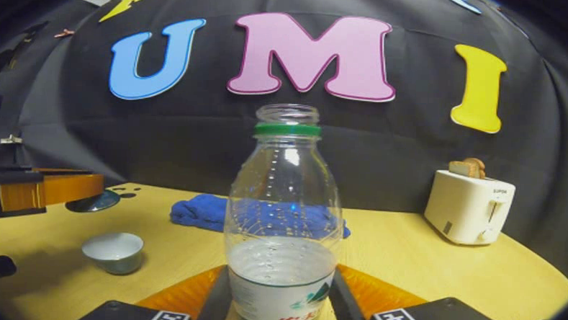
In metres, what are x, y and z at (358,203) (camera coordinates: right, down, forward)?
(0.208, 0.132, 0.573)

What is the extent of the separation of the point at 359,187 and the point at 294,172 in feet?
1.639

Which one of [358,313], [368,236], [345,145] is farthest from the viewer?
[345,145]

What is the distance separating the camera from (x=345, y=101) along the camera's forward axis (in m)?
0.490

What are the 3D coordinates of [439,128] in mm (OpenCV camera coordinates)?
(418, -120, 464)

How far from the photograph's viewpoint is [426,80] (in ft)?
1.400

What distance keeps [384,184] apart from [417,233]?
180mm

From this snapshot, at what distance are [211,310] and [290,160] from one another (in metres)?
0.090

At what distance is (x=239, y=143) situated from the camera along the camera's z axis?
21.90 inches

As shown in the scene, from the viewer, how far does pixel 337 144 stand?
0.528 meters

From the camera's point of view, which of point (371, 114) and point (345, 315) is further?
point (371, 114)

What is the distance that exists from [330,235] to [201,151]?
21.26 inches

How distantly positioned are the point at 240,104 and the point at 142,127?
0.332 meters

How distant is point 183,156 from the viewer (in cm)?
58.6

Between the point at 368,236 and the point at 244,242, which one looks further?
the point at 368,236

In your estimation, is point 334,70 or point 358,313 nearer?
point 358,313

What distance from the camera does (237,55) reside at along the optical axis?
475 mm

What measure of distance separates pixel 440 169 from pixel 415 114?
19.4 centimetres

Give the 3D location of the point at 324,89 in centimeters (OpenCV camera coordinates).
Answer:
(9.4, -19.5, 48.5)

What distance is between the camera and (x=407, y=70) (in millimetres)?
430

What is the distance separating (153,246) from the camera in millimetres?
271

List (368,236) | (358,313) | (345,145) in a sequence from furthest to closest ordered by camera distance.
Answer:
(345,145), (368,236), (358,313)

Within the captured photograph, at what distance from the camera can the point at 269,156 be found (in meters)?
0.107
